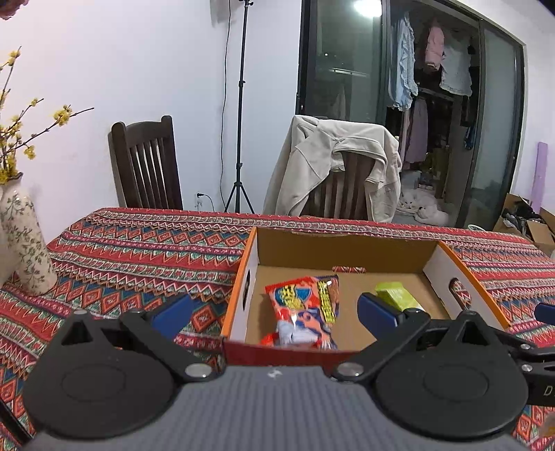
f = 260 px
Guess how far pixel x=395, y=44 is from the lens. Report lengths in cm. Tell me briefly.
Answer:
The distance from the camera to pixel x=395, y=44 is 184.9 centimeters.
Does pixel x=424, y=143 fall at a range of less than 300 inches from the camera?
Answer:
yes
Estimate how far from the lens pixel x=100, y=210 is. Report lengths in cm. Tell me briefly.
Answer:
The estimated depth of pixel x=100, y=210 from the camera is 58.5 centimeters.
